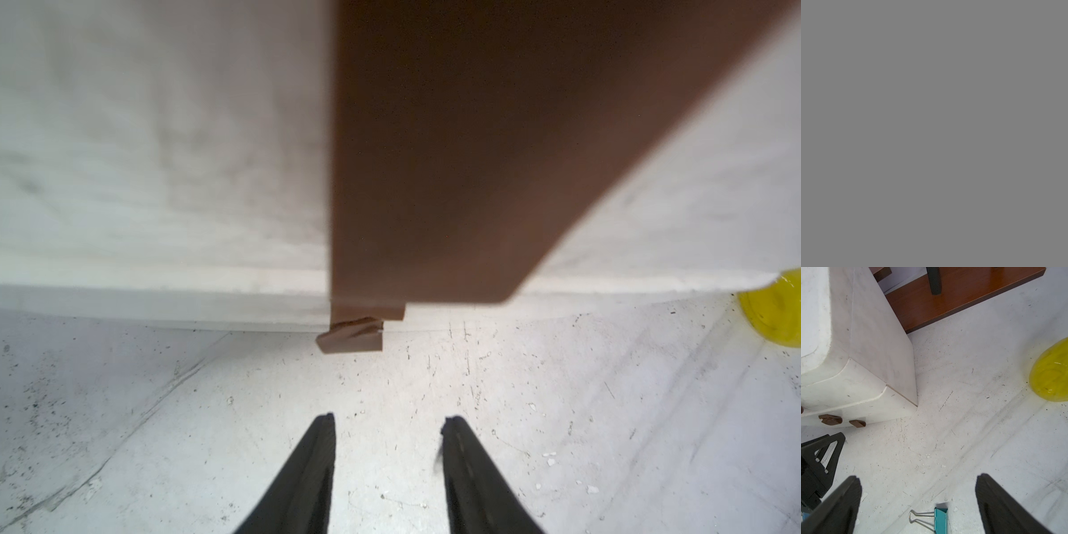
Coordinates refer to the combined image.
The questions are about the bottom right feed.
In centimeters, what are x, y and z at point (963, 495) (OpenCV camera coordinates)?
(5.4, 17.2, 30.2)

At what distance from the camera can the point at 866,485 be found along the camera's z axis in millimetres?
339

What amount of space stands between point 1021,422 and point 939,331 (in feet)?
0.90

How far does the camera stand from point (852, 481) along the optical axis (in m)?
0.08

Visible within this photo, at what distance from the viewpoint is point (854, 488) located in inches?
3.30

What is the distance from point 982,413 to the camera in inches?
13.04

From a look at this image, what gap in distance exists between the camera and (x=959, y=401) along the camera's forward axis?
346mm

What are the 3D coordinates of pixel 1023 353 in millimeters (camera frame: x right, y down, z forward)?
(188, -94, 345)

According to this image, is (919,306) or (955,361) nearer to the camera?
(955,361)

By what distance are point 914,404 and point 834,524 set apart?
275mm

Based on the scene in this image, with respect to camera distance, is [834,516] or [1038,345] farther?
[1038,345]

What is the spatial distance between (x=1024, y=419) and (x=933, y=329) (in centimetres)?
29.2

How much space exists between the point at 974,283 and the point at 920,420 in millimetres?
351

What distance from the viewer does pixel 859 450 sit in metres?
0.36

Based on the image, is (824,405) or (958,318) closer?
(824,405)

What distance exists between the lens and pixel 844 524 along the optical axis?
74 mm

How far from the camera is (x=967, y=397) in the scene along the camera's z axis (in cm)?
34.5

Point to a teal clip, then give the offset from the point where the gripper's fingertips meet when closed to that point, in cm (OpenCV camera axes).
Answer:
[940,520], offset (2.1, 15.9, 19.0)
